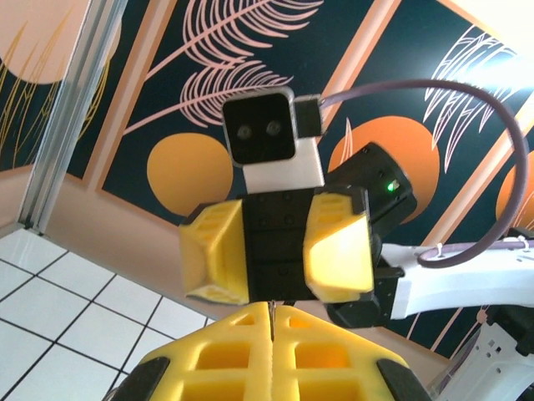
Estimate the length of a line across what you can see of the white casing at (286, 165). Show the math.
True span ≈ 4.9 cm
Opposite edges: (243, 172), (320, 161)
Span in pixels = sqrt((320 - 243)^2 + (172 - 161)^2) = 78 px
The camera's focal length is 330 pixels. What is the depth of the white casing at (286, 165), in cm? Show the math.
Distance from the camera = focal length * true span / span in pixels = 330 * 4.9 / 78 = 20.7 cm
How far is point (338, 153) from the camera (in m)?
0.660
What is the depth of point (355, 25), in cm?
59.0
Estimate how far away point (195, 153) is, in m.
0.664
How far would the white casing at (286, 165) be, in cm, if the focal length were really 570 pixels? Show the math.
Distance from the camera = focal length * true span / span in pixels = 570 * 4.9 / 78 = 35.8 cm
